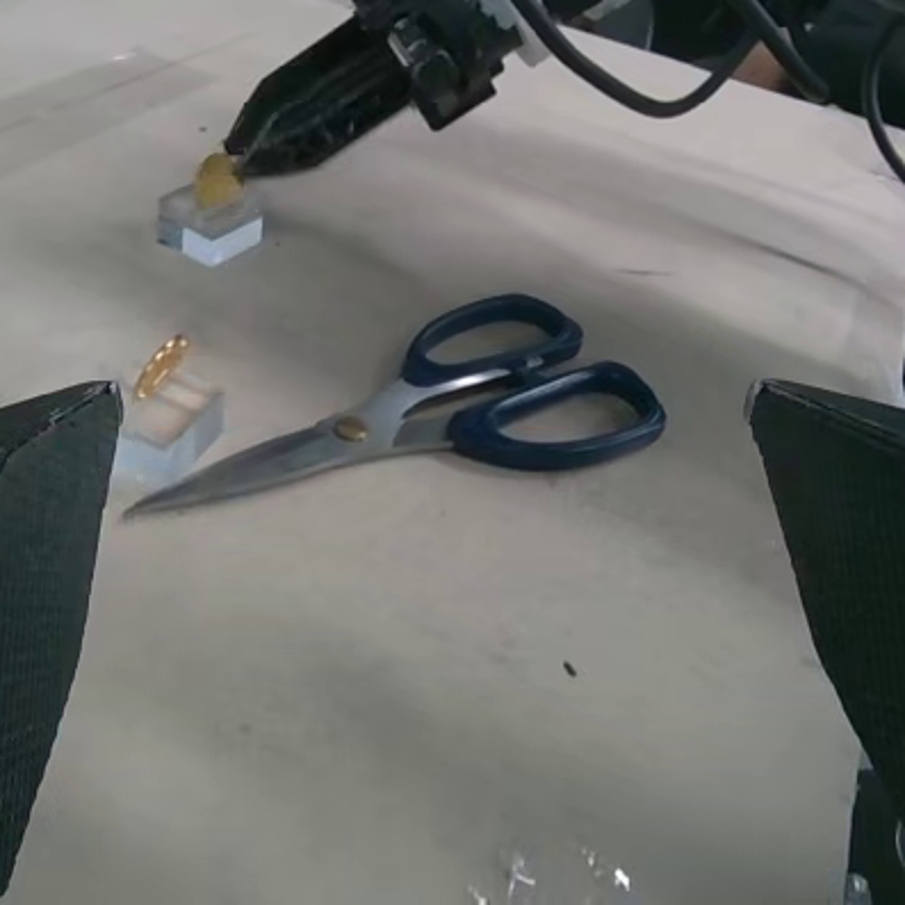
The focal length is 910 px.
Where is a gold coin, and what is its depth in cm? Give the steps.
Pixel: (167, 359)
Endpoints: (135, 394), (186, 338)
Span in pixels = sqrt((186 - 135)^2 + (394 - 338)^2) = 76 px
Physical span: about 2.1 cm
Distance from the camera = focal length * physical span / span in pixels = 910 * 2.1 / 76 = 25.1 cm
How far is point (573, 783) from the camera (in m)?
0.20
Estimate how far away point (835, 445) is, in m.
0.08
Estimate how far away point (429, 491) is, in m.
0.26
